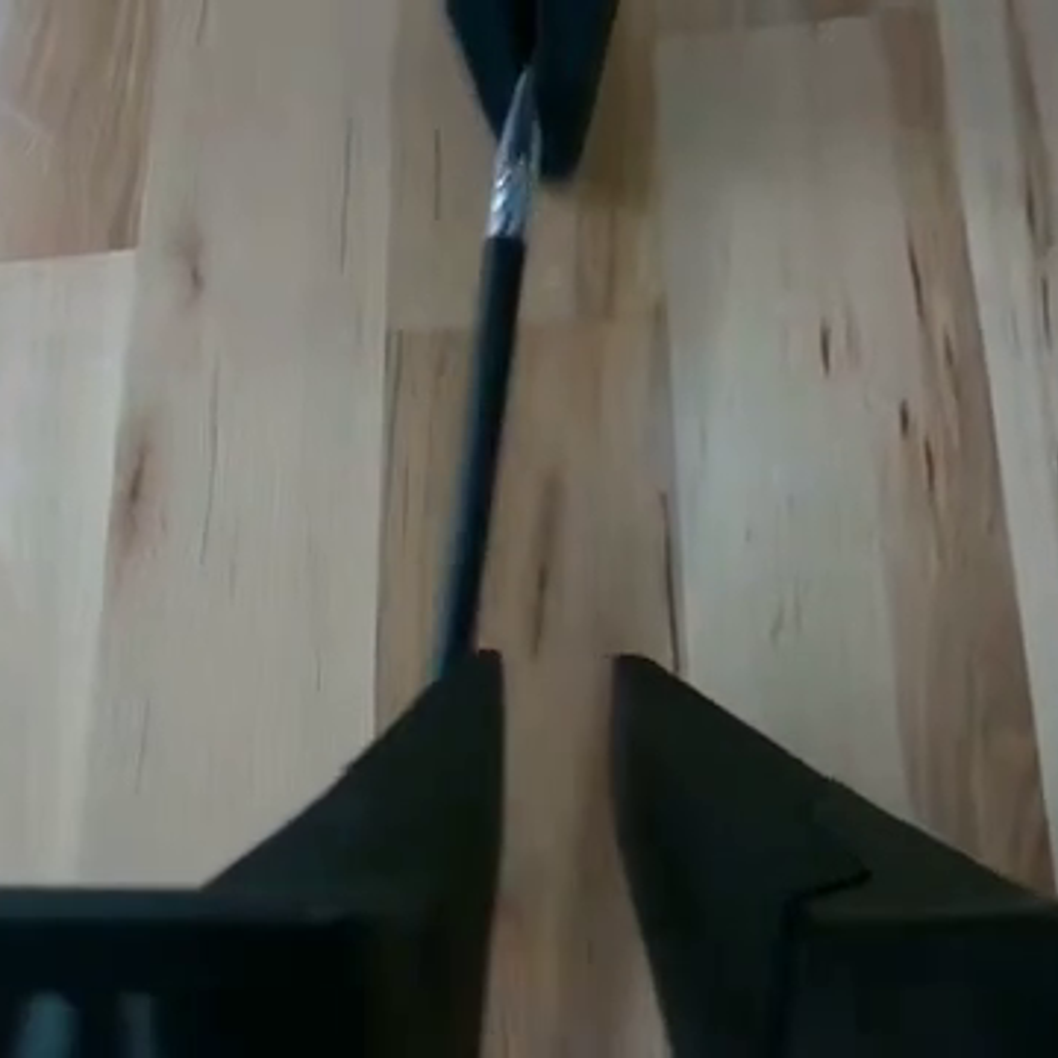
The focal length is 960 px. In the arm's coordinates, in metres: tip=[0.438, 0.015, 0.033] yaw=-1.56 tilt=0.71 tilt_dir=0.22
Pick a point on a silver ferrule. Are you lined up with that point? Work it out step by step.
Silver ferrule: pixel (515, 166)
Spot straight below the gripper: (587, 729)
Gap right in the image ≈ -0.007 m
Gap up in the image ≈ 0.083 m
Image right, in the arm's axes = (cos(yaw), sin(yaw)) = (cos(-1.56), sin(-1.56)) = (0.011, -1.000)
Image up, in the arm's axes = (-sin(yaw), cos(yaw)) = (1.000, 0.011)
Move = gap right × image right + gap up × image up = -0.007 × (0.011, -1.000) + 0.083 × (1.000, 0.011) = (0.083, 0.008) m
Target = tip + move = (0.438, 0.015) + (0.083, 0.008) = (0.521, 0.023) m
Length of the move = √(0.083² + 0.008²) = 0.083 m
Lined up (within 0.02 m)? 0.083 ≥ 0.02, so no
